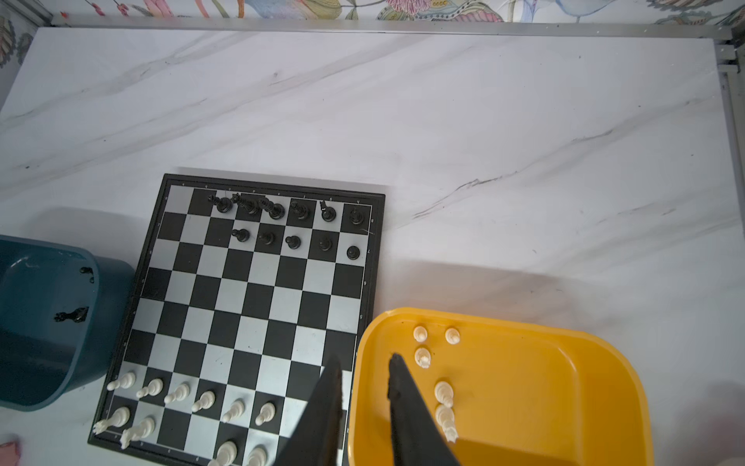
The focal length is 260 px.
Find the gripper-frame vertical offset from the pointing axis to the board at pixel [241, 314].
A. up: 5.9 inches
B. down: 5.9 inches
B
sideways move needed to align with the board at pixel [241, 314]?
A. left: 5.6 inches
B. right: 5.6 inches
A
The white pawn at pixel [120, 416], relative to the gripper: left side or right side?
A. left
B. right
A
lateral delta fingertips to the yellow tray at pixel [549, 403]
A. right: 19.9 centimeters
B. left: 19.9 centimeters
A
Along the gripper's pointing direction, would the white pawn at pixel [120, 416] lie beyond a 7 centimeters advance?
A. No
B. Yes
B
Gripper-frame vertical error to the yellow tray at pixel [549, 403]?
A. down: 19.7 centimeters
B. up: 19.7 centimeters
A
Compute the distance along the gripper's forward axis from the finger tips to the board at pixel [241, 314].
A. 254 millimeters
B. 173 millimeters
B
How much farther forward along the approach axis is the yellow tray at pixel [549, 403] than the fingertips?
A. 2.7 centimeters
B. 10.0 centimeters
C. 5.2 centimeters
B
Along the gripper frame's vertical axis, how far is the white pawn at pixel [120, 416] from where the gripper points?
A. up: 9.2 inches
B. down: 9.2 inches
B
